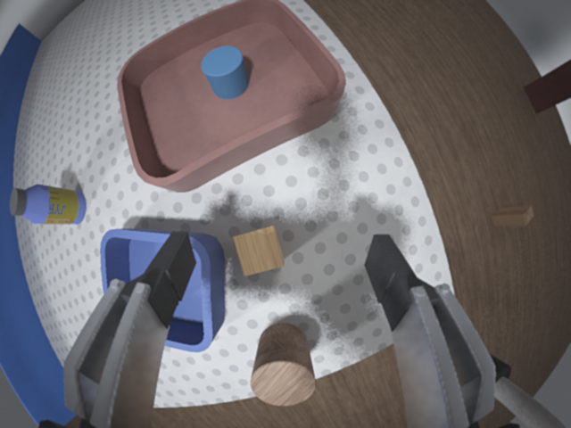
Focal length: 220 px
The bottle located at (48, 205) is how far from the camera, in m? Close to 0.149 metres.
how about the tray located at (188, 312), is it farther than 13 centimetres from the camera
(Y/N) Y
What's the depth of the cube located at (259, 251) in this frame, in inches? Around 7.2 inches.
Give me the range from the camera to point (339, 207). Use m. 0.219 metres.
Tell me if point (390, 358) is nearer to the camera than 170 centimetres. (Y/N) Y
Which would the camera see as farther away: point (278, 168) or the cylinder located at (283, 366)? Point (278, 168) is further.
